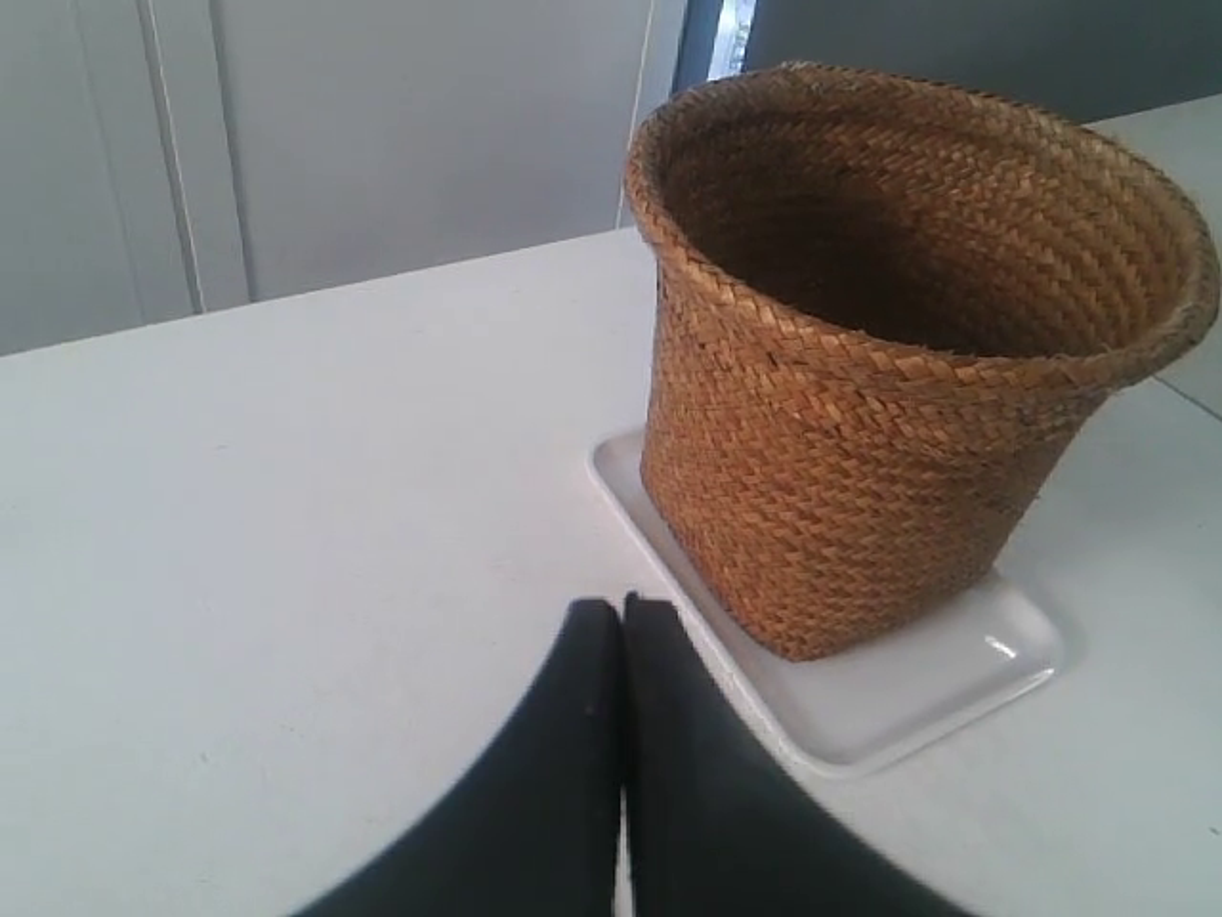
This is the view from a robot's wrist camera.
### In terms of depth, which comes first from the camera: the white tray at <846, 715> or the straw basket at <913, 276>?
the white tray

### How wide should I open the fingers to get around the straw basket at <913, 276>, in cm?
24.4 centimeters

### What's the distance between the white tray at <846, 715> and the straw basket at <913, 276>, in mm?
260 millimeters

